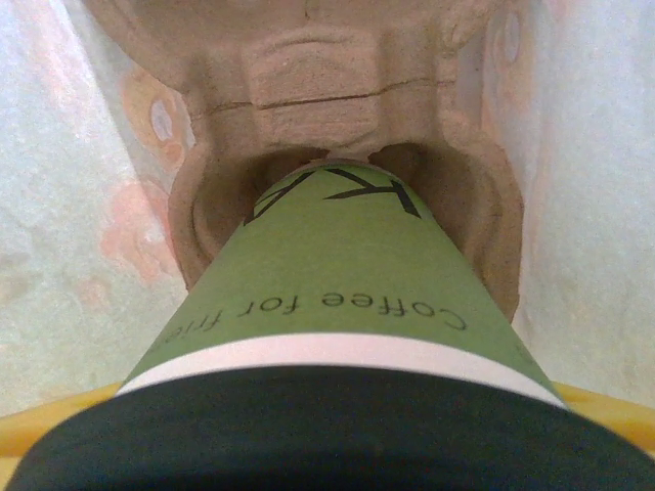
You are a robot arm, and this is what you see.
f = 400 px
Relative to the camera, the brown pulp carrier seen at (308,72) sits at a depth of 101 mm.
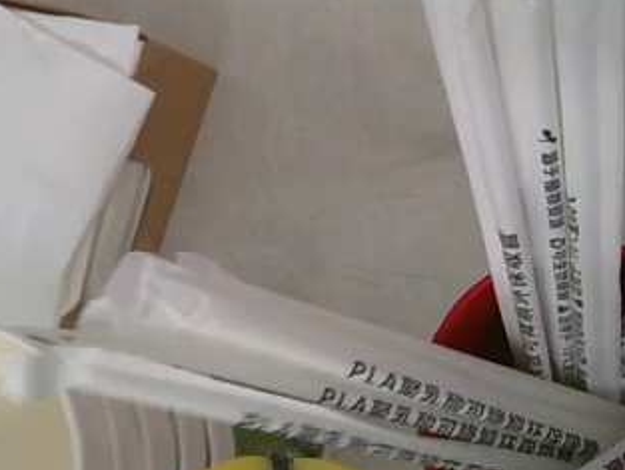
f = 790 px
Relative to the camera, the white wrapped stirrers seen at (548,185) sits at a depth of 186 mm.
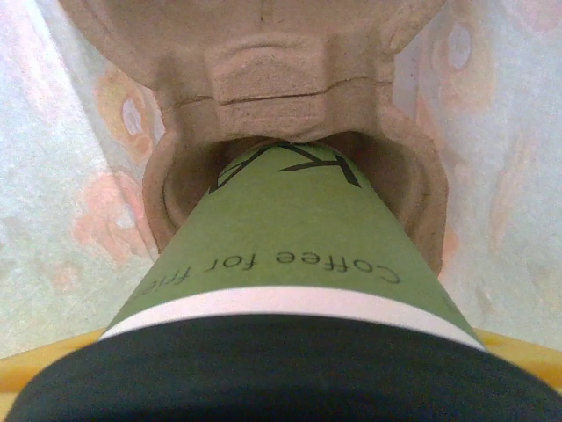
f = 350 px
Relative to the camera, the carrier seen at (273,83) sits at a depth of 101 mm.
